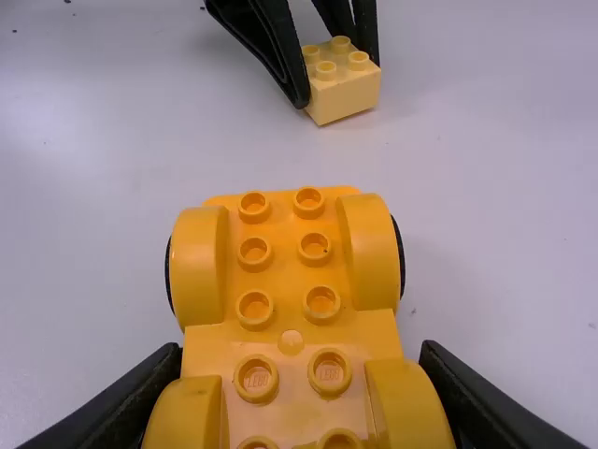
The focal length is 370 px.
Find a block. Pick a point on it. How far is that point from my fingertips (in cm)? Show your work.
Where the fingertips would meet: pixel (302, 363), depth ≈ 9.5 cm
Block: pixel (343, 75), depth ≈ 16.2 cm
Forward = object depth - fingertip depth = 16.2 - 9.5 = 6.7 cm
Right of the fingertips ≈ 1.9 cm
Down from the fingertips ≈ -10.3 cm
Total distance = sqrt(forward^2 + right^2 + down^2) = sqrt(6.7^2 + 1.9^2 + (-10.3)^2) = 12.4 cm
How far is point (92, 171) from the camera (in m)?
0.163
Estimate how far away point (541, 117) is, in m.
0.171
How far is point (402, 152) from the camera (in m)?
0.160
